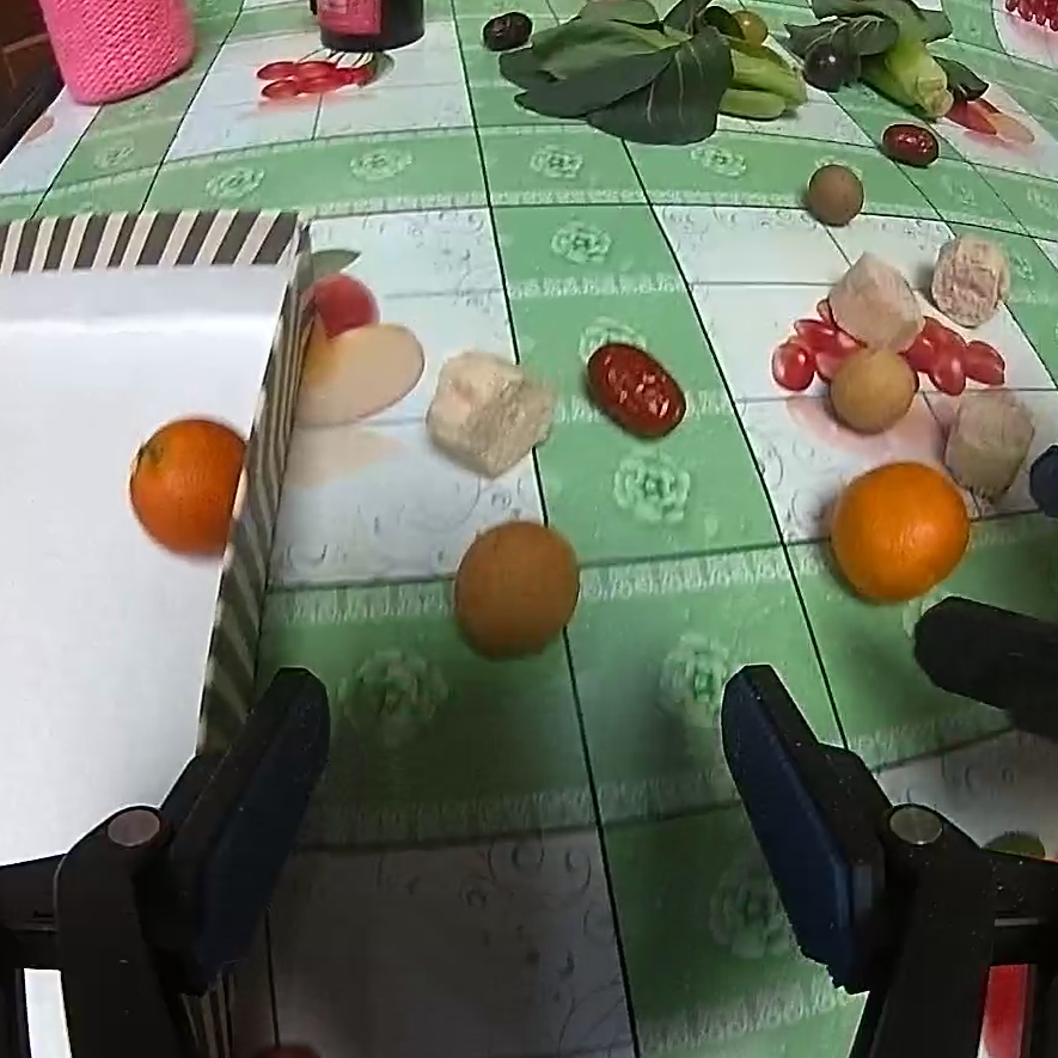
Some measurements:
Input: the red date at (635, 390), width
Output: 19 millimeters
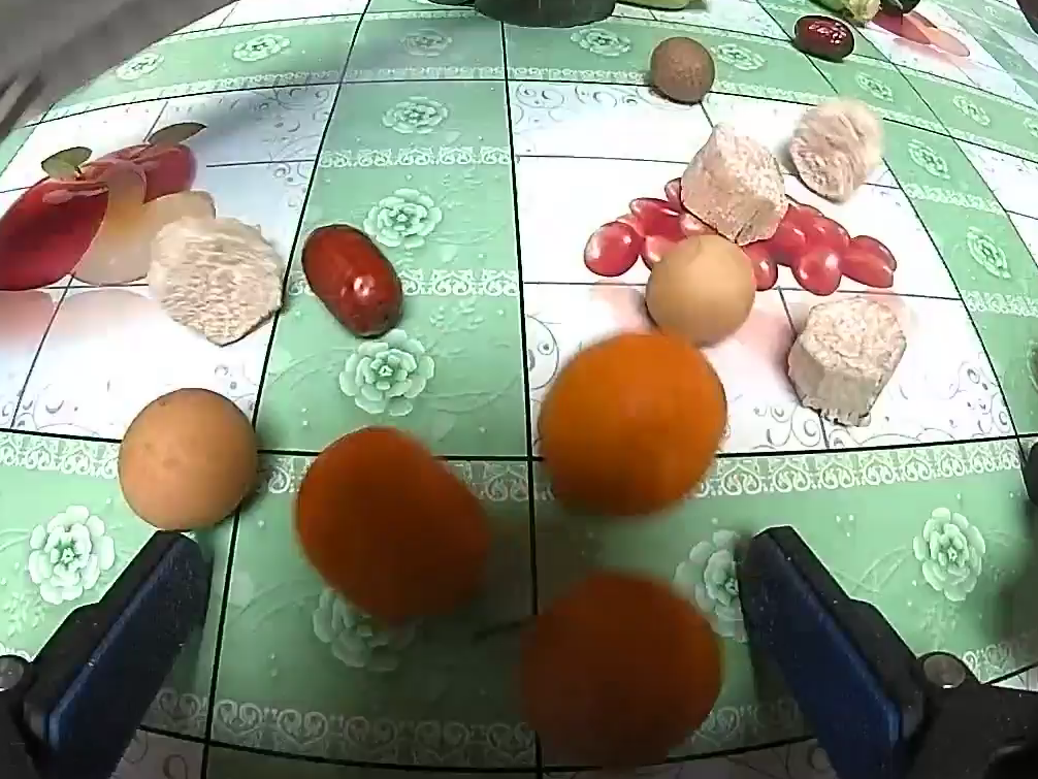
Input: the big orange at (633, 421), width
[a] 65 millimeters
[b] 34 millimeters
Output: [b]
